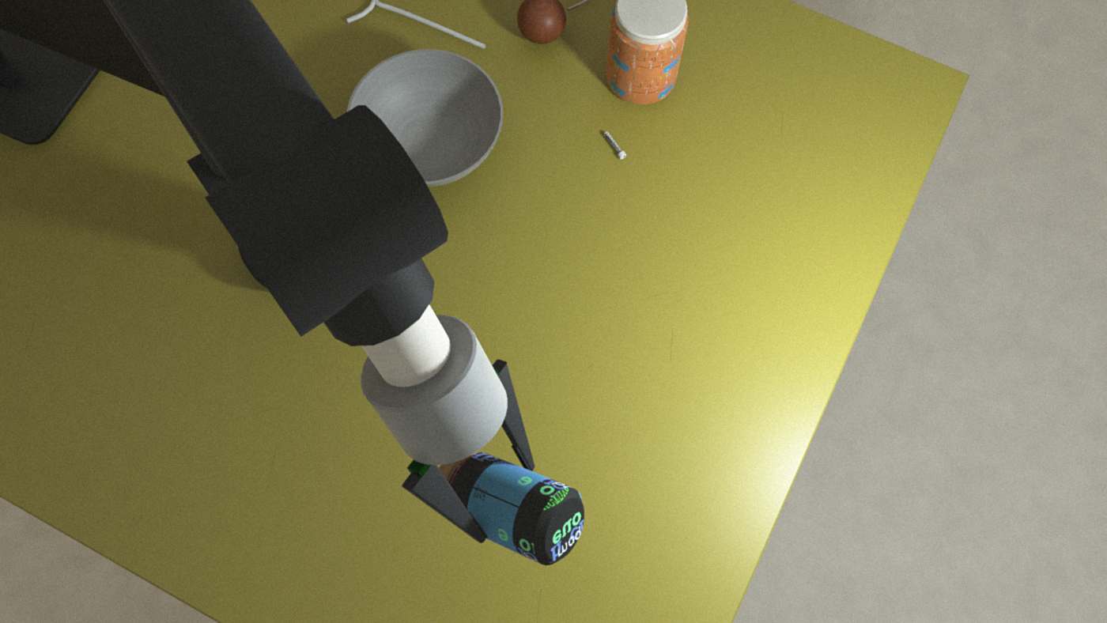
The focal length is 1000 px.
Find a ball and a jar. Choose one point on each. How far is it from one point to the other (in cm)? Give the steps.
Ball: pixel (541, 20), depth ≈ 123.5 cm
Jar: pixel (518, 506), depth ≈ 73.5 cm
Difference in the image plane ≈ 50.3 cm
Depth difference = 123.5 − 73.5 = 50.0 cm
Distance = √(difference in the image plane² + depth difference²) = √(50.3² + 50.0²) = 70.9 cm
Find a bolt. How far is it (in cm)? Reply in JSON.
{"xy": [616, 147], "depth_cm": 122.6}
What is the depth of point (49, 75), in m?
1.25
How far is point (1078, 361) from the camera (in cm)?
198.5
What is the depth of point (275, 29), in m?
1.29
